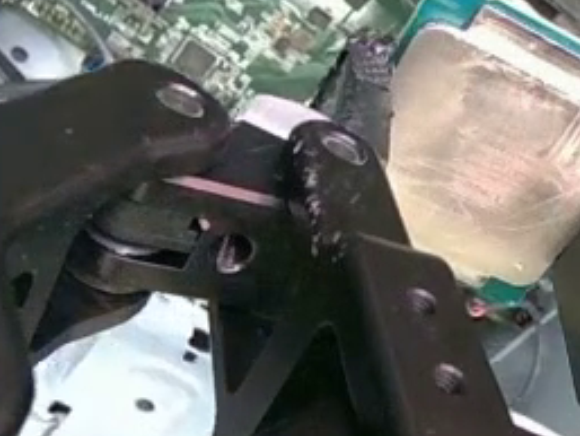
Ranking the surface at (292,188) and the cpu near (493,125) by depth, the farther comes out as the cpu near (493,125).
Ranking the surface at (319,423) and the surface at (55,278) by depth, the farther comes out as the surface at (55,278).
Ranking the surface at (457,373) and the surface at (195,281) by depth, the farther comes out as the surface at (195,281).
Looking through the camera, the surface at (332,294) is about 9.0 cm away.
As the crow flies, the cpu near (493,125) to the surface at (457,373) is 6.9 cm.
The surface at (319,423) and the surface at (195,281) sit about 3.4 cm from each other.
